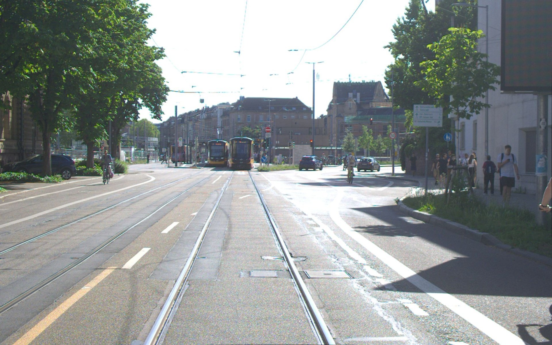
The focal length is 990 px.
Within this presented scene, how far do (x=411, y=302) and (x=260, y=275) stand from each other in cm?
290

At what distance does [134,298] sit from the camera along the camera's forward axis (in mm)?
10748

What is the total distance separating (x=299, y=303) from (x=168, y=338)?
240cm

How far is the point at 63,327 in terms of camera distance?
881 centimetres

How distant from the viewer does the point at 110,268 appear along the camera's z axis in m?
13.6

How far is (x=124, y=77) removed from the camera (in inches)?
2290

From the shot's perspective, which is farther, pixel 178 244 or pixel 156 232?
pixel 156 232

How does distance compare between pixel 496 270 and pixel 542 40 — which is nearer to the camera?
pixel 496 270

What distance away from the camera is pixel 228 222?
22.9 meters

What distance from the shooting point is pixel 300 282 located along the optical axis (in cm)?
1245

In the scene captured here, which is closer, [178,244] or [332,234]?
[178,244]

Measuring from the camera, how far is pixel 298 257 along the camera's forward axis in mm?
15569

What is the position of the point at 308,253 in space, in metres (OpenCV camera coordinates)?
(0.56, 1.36, 16.01)

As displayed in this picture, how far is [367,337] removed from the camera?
27.7ft

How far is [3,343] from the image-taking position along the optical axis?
8.04m

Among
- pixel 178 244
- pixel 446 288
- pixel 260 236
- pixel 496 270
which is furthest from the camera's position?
pixel 260 236

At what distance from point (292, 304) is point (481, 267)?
5.36 meters

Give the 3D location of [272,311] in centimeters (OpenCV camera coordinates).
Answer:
(-2, 143, 995)

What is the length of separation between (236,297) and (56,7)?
34.1 m

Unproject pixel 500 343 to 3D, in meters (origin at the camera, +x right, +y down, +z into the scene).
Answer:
(1.93, 1.48, 8.40)

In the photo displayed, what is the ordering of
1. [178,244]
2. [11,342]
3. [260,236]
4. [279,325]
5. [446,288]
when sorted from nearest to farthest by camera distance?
[11,342]
[279,325]
[446,288]
[178,244]
[260,236]

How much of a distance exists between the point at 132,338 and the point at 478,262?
8.31 m

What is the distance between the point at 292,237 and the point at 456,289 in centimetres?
730
